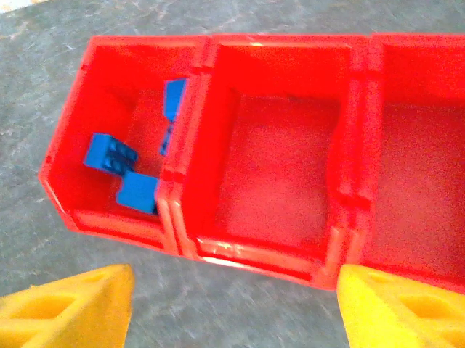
If the gripper slid straight sideways into the small blue brick located at column 136, row 195, which side of the small blue brick located at column 136, row 195, as the camera sees it, would take the hit, right or left?
right

Were the small blue lego located at column 109, row 155 moved across to the gripper's other side, would it appear left of the gripper in the image?
no

